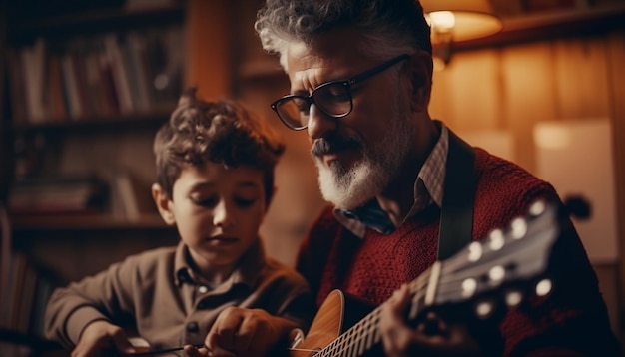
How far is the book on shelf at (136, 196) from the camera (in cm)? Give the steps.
Edge pixels: (131, 173), (131, 220)
Real size ~ 15.7 cm
Size in pixels = 220 - 173 = 47 px
Focal length ~ 680 px
Depth = focal length * real size / size in pixels = 680 * 15.7 / 47 = 227.1 cm
